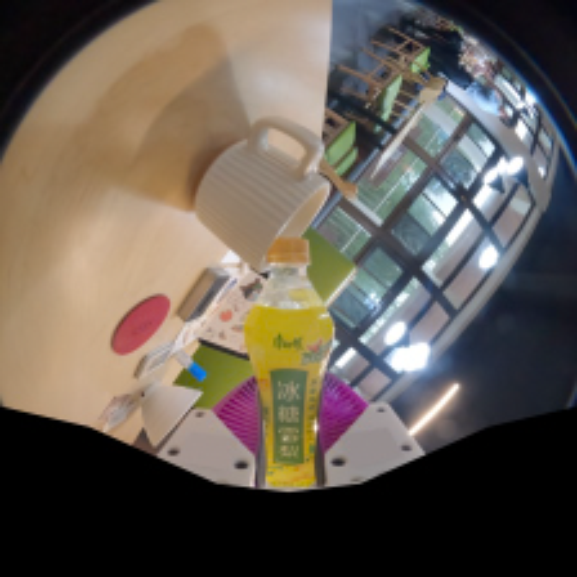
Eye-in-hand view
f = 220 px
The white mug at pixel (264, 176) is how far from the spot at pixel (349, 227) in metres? roughly 2.90 m
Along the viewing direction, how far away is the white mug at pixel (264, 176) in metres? Its depth is about 0.13 m.
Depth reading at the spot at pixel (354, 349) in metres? It's 2.99 m away.
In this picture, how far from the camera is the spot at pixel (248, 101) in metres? The camera is 0.12 m from the spot at pixel (248, 101).
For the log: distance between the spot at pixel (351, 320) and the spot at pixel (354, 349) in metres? About 0.41 m apart.
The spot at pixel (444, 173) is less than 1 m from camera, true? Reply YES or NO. NO
